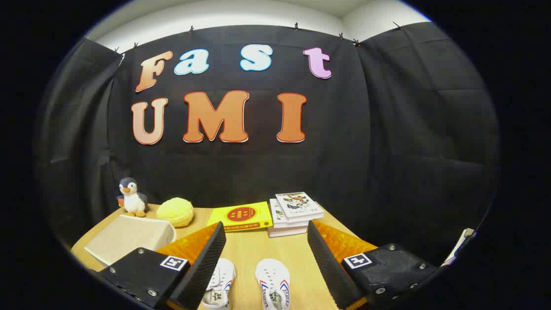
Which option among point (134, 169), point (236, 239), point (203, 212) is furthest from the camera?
point (134, 169)

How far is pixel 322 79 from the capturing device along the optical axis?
853 mm

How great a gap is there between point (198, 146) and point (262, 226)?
0.582 m

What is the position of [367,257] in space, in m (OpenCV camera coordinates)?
(0.055, 0.068, 0.064)

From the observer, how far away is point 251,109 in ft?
2.701

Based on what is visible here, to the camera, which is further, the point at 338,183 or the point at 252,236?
the point at 338,183

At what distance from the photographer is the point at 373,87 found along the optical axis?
0.840m

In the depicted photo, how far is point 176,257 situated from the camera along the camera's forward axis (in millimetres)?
69

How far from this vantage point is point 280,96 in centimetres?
83.4

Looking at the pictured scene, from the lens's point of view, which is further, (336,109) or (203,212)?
(336,109)

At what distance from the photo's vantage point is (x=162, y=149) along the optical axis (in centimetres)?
78.3

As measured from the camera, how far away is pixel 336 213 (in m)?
0.940

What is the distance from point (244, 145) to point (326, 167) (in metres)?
0.484

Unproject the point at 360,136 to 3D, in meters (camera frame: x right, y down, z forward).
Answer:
(0.530, -0.129, 0.903)

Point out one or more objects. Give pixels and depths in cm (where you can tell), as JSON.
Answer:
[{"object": "plush penguin", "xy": [132, 197], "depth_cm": 50.5}, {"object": "storage box", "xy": [130, 237]}, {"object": "yellow book", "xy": [241, 216], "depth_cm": 57.7}, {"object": "wooden table", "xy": [245, 254], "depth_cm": 41.6}]

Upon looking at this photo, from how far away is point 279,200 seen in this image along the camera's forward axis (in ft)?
2.205

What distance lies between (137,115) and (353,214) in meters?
1.633

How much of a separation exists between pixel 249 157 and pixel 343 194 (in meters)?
0.632
